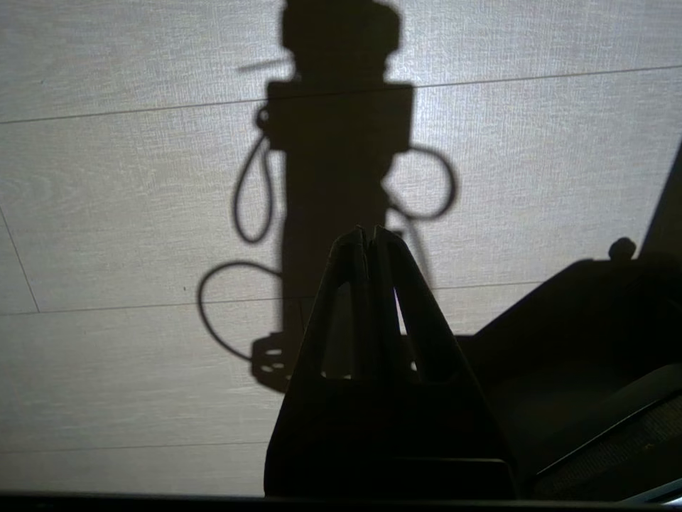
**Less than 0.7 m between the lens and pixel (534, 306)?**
Yes.

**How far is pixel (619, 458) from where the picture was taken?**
0.29 m.

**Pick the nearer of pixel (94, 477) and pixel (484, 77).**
Pixel (484, 77).

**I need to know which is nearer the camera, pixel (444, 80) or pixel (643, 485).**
Pixel (643, 485).

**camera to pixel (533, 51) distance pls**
0.39 m.

